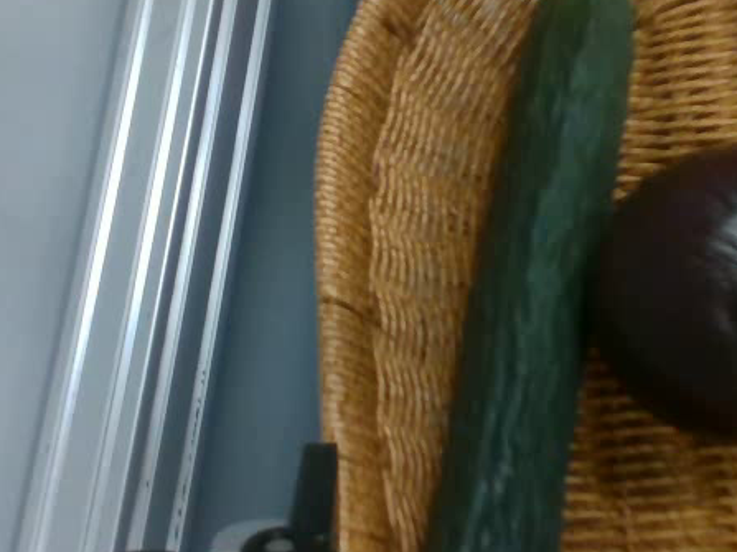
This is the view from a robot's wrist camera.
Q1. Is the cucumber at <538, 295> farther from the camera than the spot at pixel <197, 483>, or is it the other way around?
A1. spot at pixel <197, 483>

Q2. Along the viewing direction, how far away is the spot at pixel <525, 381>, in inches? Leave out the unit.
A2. 10.9

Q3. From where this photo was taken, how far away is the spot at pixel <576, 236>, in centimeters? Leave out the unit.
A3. 29.4

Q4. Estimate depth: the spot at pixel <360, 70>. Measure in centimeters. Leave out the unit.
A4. 32.1

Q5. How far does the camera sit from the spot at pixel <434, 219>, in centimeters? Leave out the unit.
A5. 34.3

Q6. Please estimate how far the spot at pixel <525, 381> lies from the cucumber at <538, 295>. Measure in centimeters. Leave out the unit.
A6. 2.6

